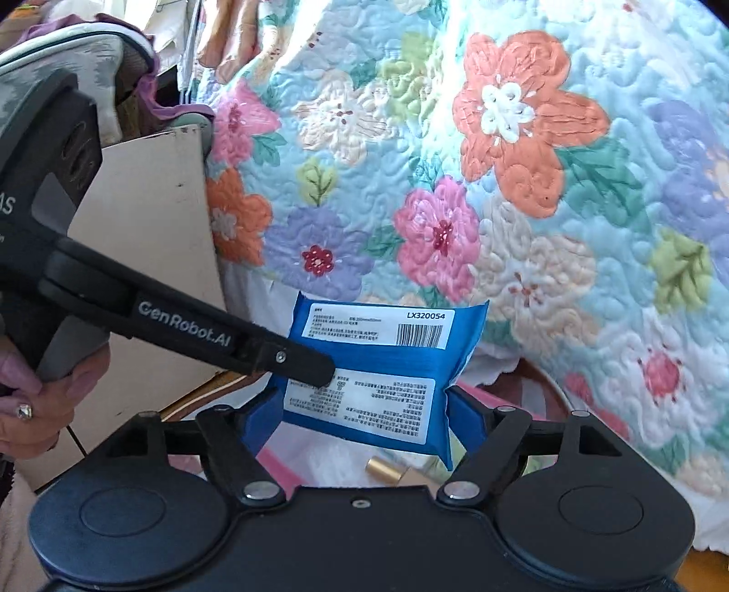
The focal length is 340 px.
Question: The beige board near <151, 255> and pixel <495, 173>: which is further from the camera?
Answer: The beige board near <151, 255> sits farther back.

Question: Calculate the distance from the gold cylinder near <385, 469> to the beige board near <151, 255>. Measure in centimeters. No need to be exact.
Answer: Approximately 39 cm.

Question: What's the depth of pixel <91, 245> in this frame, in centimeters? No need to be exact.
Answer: Its depth is about 30 cm.

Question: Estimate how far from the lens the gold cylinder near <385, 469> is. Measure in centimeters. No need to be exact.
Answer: Approximately 37 cm.

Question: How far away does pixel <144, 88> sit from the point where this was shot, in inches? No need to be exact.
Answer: I'd estimate 14 in.

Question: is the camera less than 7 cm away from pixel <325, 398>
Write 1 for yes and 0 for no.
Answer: 0

